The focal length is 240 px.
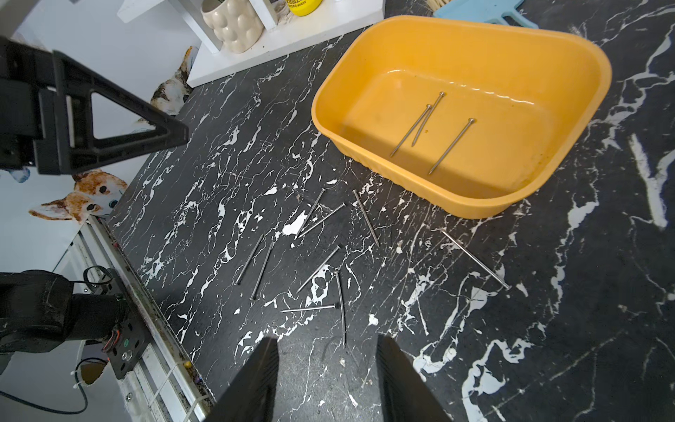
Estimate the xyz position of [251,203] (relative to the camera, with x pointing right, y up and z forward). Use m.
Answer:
(-0.119, 0.015, 0.376)

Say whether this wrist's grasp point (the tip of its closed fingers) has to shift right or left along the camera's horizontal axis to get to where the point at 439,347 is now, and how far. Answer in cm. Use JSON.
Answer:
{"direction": "right", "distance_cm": 10.2}

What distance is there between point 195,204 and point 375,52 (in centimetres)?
37.3

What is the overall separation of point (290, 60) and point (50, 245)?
0.690m

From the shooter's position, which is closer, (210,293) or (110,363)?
(210,293)

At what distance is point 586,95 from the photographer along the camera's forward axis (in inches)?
7.48

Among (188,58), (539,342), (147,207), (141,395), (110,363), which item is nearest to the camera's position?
(539,342)

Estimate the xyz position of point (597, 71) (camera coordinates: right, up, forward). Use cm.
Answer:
(20.7, 10.1, 18.1)

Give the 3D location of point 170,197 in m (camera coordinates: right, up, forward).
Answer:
(-0.312, 0.030, 0.472)

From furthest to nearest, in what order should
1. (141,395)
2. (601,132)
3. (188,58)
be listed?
(188,58) → (141,395) → (601,132)

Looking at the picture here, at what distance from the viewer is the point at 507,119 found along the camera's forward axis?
25.4cm

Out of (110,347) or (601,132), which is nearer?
(601,132)

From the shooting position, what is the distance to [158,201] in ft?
1.596

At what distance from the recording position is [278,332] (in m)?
0.285

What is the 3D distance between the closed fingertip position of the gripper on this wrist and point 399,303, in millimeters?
167

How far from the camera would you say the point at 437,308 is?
8.94 inches

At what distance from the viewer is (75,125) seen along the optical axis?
6.41 inches

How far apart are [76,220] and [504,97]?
0.892 metres

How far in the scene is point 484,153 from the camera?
0.829 feet

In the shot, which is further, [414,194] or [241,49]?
[241,49]

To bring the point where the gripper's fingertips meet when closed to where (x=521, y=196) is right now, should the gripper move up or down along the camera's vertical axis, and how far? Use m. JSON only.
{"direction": "up", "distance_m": 0.062}

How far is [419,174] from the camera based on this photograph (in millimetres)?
274

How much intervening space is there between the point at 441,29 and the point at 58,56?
0.333 meters

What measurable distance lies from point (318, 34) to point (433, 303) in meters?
0.447

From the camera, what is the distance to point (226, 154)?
0.445m

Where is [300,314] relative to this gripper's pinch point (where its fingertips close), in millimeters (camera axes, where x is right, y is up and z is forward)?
(-31, -61, 185)

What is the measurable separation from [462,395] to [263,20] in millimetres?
628
